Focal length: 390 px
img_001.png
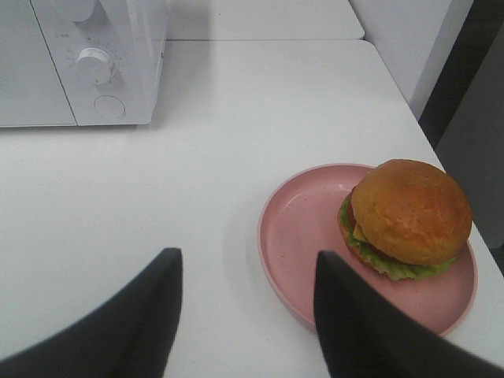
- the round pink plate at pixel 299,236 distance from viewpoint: 406 millimetres.
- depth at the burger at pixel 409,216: 331 millimetres.
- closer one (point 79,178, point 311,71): Point 79,178.
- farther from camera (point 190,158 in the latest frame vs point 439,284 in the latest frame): Point 190,158 in the latest frame.
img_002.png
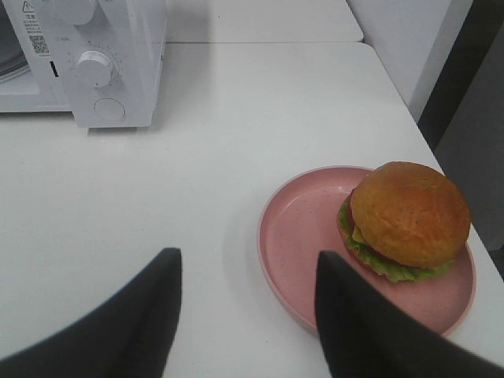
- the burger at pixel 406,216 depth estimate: 334 millimetres.
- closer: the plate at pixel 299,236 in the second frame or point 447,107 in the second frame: The plate at pixel 299,236 in the second frame.
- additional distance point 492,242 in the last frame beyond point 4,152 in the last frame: 573 millimetres.
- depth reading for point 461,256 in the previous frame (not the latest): 373 millimetres.
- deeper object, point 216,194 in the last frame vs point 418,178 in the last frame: Point 216,194 in the last frame.
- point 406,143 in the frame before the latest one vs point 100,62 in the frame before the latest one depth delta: 95 millimetres.
